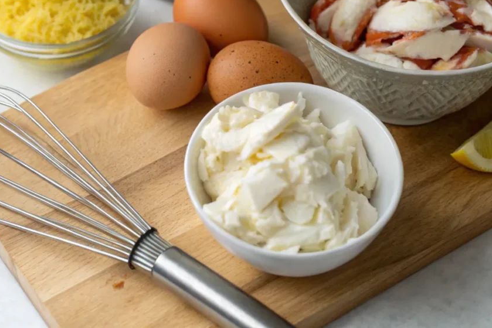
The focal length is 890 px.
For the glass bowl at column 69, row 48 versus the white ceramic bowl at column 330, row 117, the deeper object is the glass bowl.
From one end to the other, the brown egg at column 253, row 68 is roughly 0.053 m.
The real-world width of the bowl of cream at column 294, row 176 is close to 0.105 m.
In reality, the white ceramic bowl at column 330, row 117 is 0.102 m wide.
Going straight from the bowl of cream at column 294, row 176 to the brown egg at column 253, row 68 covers 0.095 m.
